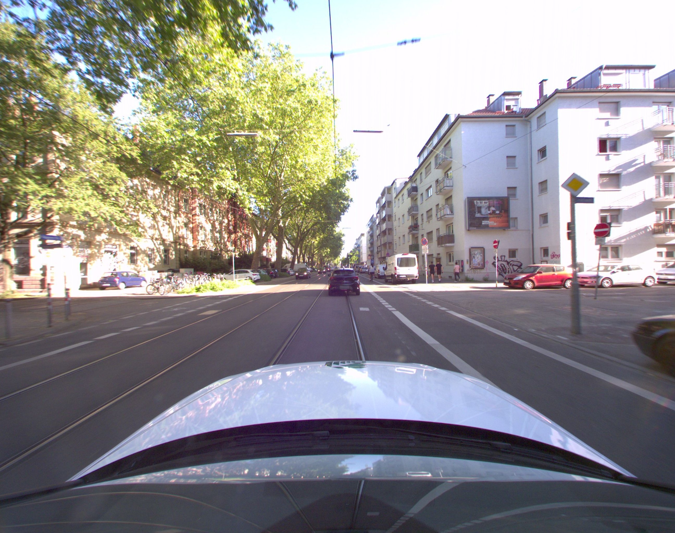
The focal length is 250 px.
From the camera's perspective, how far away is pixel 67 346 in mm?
5538

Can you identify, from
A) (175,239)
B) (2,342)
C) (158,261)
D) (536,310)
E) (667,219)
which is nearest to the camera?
(2,342)

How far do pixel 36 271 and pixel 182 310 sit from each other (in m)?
18.7

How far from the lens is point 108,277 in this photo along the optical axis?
20.0 m

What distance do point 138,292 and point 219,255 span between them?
26.7 metres

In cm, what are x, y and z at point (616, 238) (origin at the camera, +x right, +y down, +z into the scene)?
(2089, -201, 1922)

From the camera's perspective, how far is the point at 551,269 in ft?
51.1

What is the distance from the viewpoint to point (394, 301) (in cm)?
1113

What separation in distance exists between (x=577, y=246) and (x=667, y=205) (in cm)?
712

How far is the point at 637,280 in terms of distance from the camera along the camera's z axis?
50.0 ft

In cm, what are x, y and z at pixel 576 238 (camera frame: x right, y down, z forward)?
(1782, -200, 1920)

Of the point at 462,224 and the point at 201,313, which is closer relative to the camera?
the point at 201,313

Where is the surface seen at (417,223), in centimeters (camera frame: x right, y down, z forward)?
(1037, -568, 3486)

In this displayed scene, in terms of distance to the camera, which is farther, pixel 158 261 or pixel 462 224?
pixel 158 261

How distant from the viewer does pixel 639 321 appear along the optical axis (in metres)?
4.00

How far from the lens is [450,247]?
24.9 meters

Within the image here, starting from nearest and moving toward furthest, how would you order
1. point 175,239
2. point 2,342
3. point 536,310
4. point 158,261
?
1. point 2,342
2. point 536,310
3. point 158,261
4. point 175,239

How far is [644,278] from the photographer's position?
49.8ft

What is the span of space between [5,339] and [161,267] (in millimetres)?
26872

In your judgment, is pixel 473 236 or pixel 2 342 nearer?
pixel 2 342

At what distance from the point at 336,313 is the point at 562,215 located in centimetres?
2088

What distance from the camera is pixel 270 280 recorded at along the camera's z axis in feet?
100

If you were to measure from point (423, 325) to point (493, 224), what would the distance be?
63.0 feet
